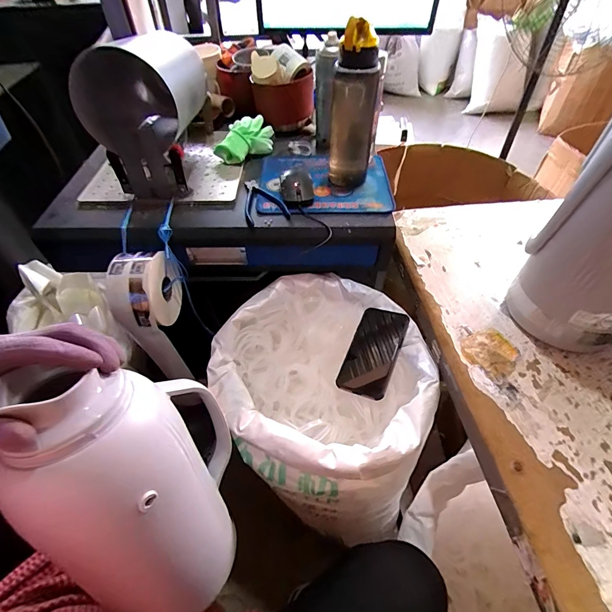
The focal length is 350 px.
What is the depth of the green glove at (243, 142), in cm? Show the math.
Edge pixels: (213, 149), (273, 149)
True size across the view: about 13.0 cm
Size in pixels = 273 - 213 = 60 px
Distance from the camera = focal length * true size / size in pixels = 350 * 13.0 / 60 = 75.8 cm
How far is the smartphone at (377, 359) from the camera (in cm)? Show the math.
Edge pixels: (387, 310), (358, 395)
True size across the view: about 15.9 cm
Size in pixels = sqrt((387 - 358)^2 + (395 - 310)^2) = 90 px
Distance from the camera = focal length * true size / size in pixels = 350 * 15.9 / 90 = 61.8 cm
